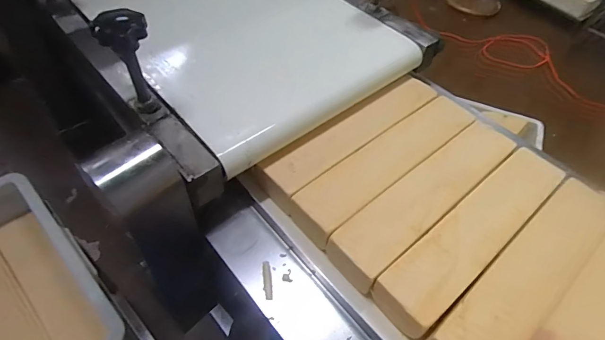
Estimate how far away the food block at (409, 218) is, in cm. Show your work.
Endpoints: (340, 272), (489, 127)
Actual span ≈ 30.8 cm
Span in pixels = √((489 - 340)² + (272 - 127)²) = 208 px
Focal length ≈ 370 px
Depth = focal length × actual span / span in pixels = 370 × 30.8 / 208 = 54.8 cm
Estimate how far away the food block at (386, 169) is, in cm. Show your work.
Endpoints: (300, 229), (450, 100)
Actual span ≈ 31.1 cm
Span in pixels = √((450 - 300)² + (229 - 100)²) = 198 px
Depth = focal length × actual span / span in pixels = 370 × 31.1 / 198 = 58.1 cm
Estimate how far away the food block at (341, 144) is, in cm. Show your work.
Endpoints: (265, 192), (417, 79)
Actual span ≈ 31.6 cm
Span in pixels = √((417 - 265)² + (192 - 79)²) = 189 px
Depth = focal length × actual span / span in pixels = 370 × 31.6 / 189 = 61.9 cm
